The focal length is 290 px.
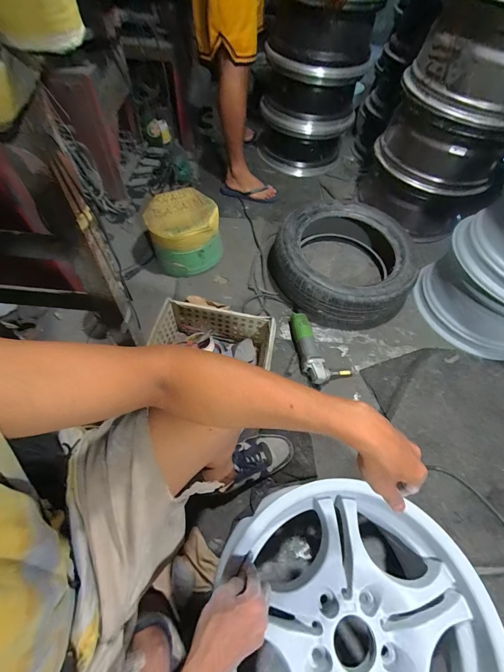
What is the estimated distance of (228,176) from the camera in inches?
53.70

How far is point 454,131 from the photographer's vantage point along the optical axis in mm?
963

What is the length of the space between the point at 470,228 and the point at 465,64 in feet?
1.543

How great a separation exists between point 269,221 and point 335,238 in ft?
0.959

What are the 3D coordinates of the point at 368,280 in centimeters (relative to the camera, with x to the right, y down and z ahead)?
(45.9, -22.0, 114.1)

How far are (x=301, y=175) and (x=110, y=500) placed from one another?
1.648 meters

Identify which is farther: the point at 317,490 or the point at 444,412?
the point at 444,412

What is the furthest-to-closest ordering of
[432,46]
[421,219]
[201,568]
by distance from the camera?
[421,219], [432,46], [201,568]

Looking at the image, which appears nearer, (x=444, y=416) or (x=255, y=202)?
(x=444, y=416)

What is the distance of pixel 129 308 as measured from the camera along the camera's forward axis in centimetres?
67.6

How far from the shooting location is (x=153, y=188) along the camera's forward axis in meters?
1.388

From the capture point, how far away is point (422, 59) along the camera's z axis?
3.065 ft

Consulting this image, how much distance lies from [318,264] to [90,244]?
2.838 feet

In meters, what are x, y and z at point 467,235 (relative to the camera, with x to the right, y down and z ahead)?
(0.700, -0.326, 0.941)

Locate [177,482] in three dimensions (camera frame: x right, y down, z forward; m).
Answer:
(-0.105, 0.205, 0.407)

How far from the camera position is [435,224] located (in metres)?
1.230

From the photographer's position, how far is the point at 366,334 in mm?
1002

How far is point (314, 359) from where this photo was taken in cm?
86.2

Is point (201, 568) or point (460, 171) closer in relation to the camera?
point (201, 568)

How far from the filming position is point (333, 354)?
3.096 ft

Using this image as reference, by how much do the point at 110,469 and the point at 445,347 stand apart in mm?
1057

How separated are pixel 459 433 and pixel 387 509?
0.467 meters

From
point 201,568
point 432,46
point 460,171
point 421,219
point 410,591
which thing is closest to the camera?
point 410,591
